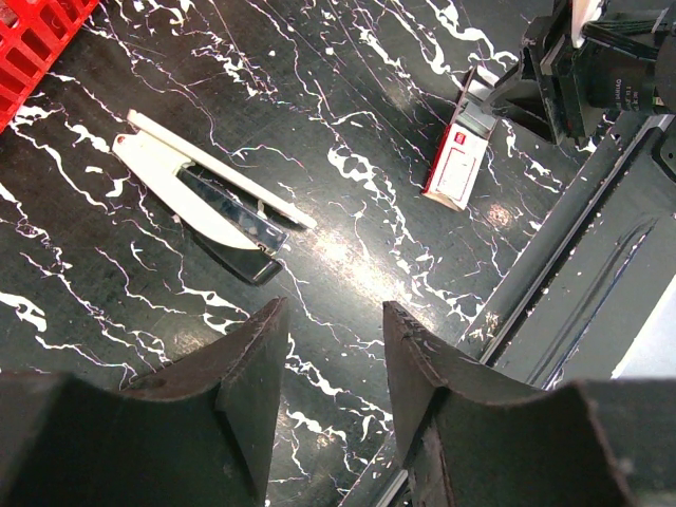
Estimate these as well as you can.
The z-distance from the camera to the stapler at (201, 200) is 29.4cm.
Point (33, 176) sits 29.4cm from the camera.
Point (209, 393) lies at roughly 6.7cm from the camera.
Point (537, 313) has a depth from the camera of 40.1cm.
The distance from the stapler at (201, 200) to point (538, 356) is 34.2cm.
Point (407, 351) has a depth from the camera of 10.6cm.
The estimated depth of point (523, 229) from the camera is 39.7cm.
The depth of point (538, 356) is 40.1cm.
